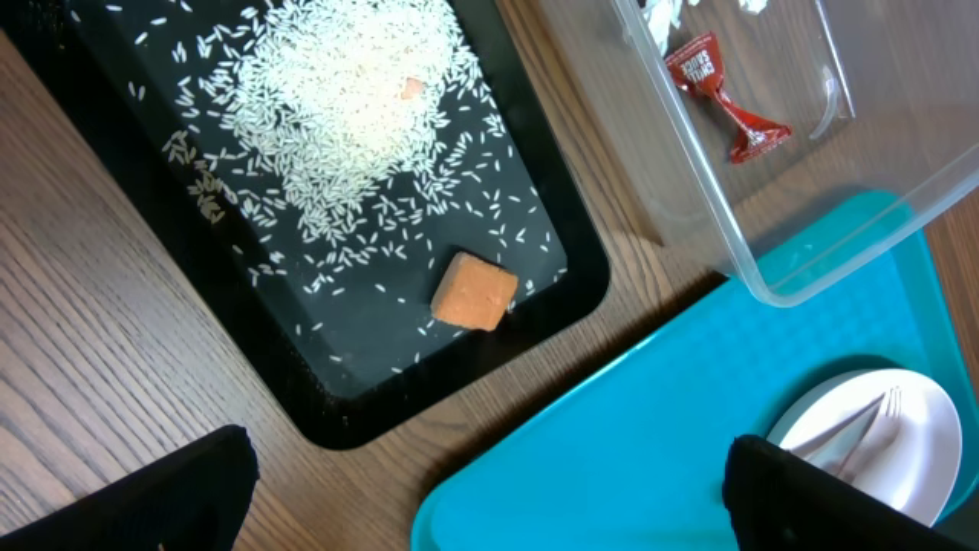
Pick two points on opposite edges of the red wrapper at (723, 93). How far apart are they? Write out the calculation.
Physical size: about 8.0 cm
Edge pixels: (688, 44), (766, 152)
Apparent size = sqrt((766 - 688)^2 + (152 - 44)^2) = 133 px
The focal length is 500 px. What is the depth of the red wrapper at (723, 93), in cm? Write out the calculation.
Distance from the camera = focal length * physical size / apparent size = 500 * 8.0 / 133 = 30.1 cm
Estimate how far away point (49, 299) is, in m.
0.25
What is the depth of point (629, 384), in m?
0.34
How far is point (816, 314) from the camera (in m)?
0.35
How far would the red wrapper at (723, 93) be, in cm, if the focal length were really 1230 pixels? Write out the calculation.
Distance from the camera = focal length * physical size / apparent size = 1230 * 8.0 / 133 = 74.0 cm
